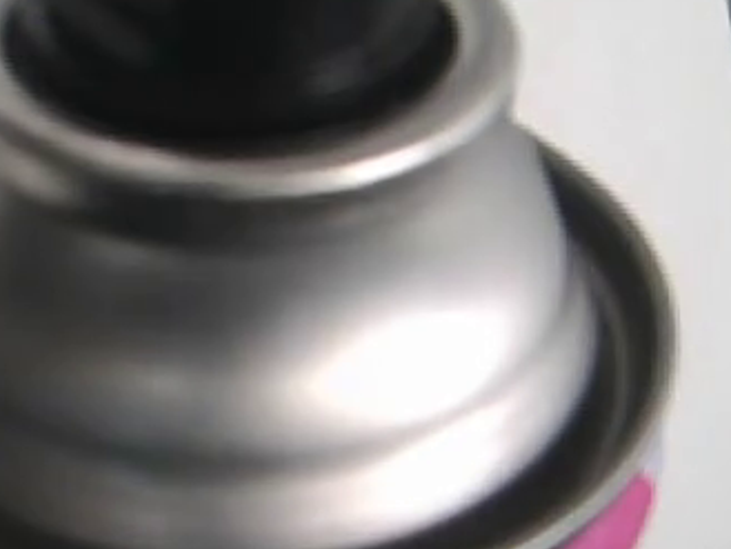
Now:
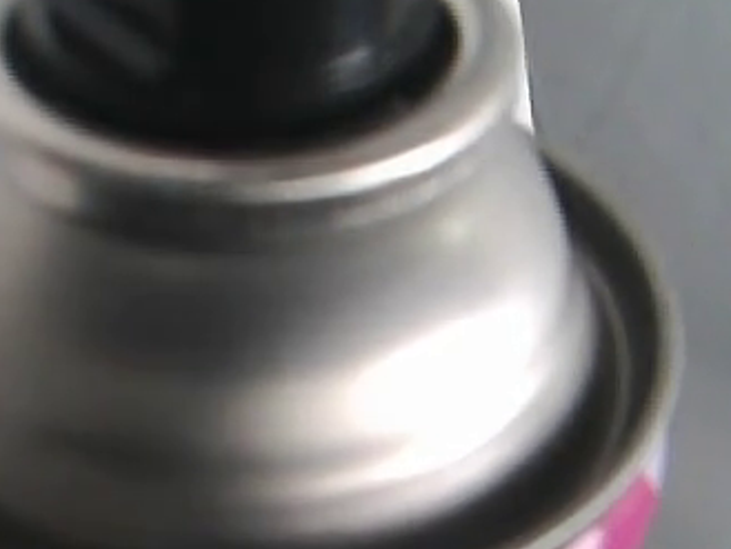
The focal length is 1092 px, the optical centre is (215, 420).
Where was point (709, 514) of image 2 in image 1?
out of view
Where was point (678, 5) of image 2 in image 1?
out of view
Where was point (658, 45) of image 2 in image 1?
out of view
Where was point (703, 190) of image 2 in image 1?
out of view
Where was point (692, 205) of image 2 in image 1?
out of view
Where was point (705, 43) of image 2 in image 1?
out of view
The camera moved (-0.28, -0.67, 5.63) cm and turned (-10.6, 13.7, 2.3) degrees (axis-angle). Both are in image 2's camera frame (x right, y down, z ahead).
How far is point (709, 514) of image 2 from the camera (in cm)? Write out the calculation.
Same point in image 1: out of view, so can't triangulate
Depth by eye ≈ 79.8 cm
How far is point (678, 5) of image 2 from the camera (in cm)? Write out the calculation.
Same point in image 1: out of view, so can't triangulate
Depth by eye ≈ 65.3 cm
